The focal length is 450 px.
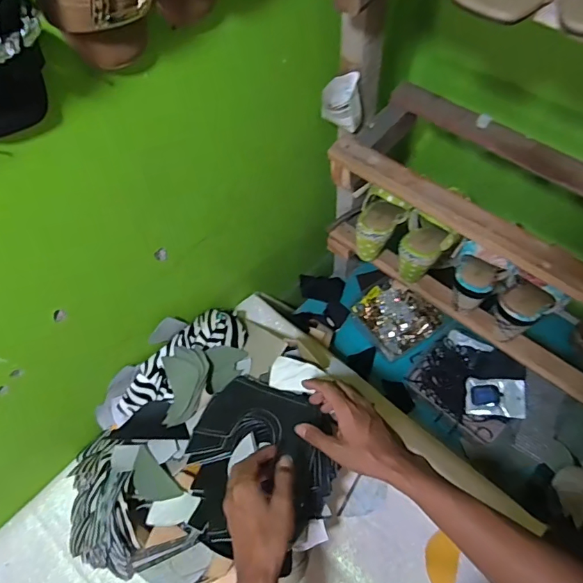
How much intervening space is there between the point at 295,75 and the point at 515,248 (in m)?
0.373

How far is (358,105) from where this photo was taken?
65.8 centimetres

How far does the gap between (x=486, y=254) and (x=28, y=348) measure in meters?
0.609

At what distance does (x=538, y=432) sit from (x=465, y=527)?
463mm

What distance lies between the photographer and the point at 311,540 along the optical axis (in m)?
0.599

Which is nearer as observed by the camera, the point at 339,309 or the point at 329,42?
the point at 329,42

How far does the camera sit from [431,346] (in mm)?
935

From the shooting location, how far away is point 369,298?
0.983 m

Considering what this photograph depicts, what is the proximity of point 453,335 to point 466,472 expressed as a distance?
0.988ft

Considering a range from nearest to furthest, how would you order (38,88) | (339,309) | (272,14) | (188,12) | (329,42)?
(38,88), (188,12), (272,14), (329,42), (339,309)

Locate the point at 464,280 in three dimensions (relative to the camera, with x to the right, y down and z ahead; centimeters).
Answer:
(25.7, -1.7, 67.3)

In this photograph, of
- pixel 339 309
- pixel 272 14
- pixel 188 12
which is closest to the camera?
pixel 188 12

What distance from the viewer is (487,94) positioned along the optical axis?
0.812m

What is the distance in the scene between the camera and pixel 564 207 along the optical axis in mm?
868

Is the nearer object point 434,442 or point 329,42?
point 329,42

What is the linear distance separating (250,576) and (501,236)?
480 mm

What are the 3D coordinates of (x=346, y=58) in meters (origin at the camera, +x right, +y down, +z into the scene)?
(0.076, -0.323, 0.627)

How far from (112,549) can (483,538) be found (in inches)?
18.90

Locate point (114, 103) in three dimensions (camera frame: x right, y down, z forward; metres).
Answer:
(-0.173, -0.183, 0.441)

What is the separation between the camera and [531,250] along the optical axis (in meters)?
0.560

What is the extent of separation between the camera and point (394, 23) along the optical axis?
0.757 metres

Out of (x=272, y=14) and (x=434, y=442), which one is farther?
(x=434, y=442)

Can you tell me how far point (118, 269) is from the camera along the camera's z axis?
588 mm
